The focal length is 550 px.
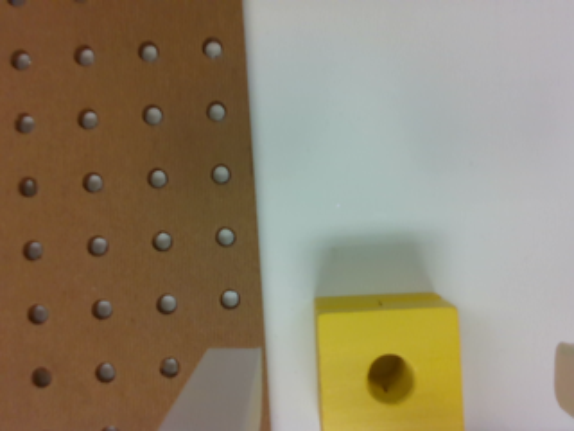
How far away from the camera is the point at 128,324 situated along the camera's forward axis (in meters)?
0.22

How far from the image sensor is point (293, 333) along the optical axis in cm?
22.4

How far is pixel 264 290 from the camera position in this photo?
0.22 metres

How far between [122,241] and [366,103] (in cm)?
11.3

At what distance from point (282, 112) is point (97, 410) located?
140 mm

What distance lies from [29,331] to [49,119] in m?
0.08

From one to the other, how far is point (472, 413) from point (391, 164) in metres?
0.11

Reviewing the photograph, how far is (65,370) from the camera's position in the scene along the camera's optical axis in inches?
8.66

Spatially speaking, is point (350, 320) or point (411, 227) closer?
point (350, 320)

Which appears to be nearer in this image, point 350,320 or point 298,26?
point 350,320

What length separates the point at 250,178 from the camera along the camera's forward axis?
0.723ft

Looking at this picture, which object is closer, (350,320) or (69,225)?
(350,320)

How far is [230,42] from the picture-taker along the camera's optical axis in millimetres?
220

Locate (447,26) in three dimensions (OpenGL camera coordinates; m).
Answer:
(0.064, 0.076, -0.223)

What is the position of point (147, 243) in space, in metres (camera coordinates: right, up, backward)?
(-0.056, -0.012, -0.220)

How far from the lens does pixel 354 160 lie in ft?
0.73

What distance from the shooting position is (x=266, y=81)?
223mm

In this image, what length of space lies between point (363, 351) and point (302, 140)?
0.281 feet

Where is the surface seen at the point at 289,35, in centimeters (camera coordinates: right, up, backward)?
(0.1, 7.2, -22.3)

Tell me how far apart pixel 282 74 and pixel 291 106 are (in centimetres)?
1.3

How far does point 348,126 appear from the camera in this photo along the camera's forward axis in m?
0.22
